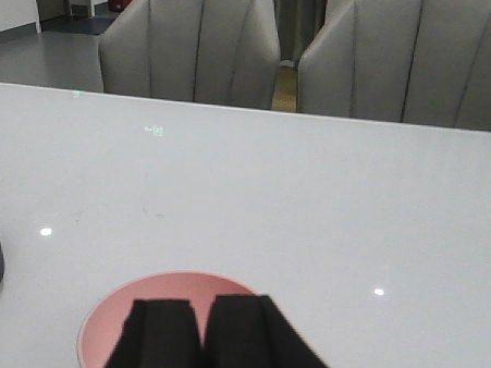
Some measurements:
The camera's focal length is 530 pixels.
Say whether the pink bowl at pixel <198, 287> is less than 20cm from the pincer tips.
Nope.

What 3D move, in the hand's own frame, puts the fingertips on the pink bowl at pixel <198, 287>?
0.2cm to the right / 14.0cm down / 25.7cm forward.

